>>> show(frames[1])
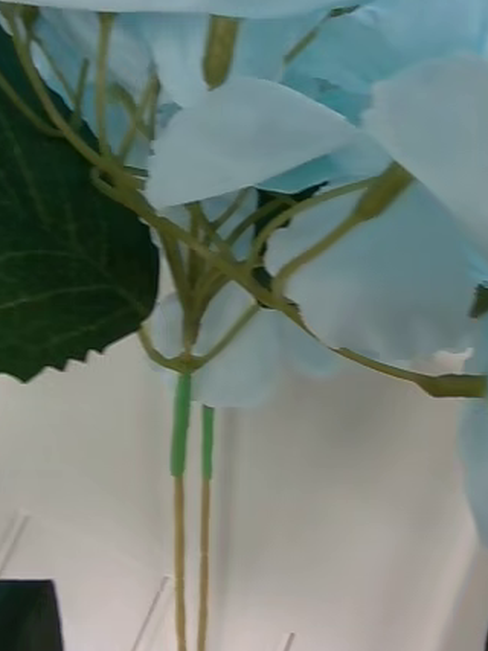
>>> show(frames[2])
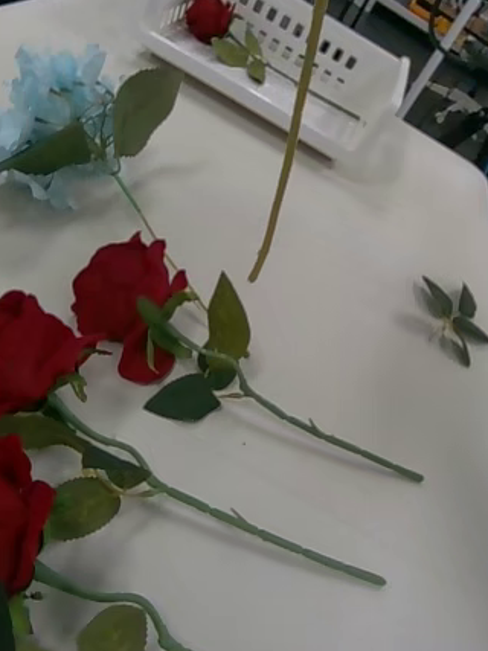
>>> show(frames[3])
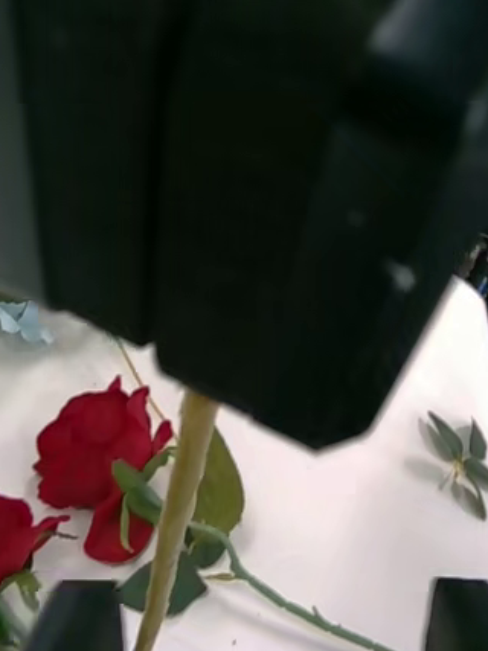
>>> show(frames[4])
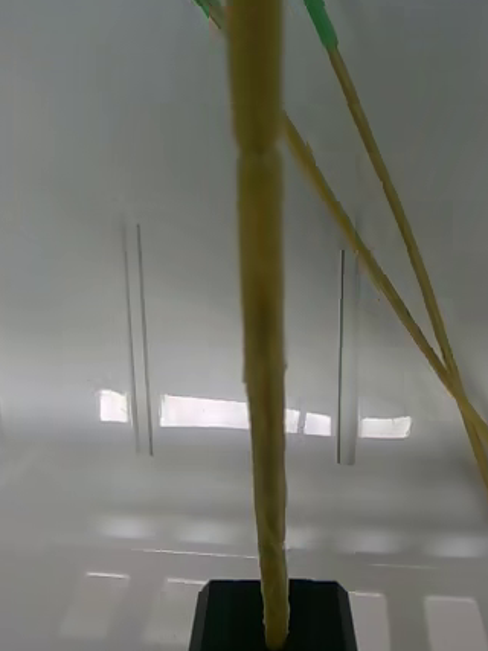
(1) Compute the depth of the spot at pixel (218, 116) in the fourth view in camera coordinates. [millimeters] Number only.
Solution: 156
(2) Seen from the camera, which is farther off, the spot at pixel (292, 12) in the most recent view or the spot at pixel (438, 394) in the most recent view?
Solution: spot at pixel (438, 394) in the most recent view
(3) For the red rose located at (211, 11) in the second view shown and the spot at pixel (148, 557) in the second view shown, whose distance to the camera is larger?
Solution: red rose located at (211, 11) in the second view shown
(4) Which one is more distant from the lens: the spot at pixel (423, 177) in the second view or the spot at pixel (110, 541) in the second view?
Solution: spot at pixel (423, 177) in the second view
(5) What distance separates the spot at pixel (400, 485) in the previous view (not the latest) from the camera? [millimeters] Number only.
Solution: 542
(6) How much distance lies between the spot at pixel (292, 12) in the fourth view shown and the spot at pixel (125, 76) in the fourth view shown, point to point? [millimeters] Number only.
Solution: 46
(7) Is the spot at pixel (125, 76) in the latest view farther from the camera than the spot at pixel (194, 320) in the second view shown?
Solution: no
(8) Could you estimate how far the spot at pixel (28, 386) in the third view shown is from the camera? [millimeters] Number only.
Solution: 434
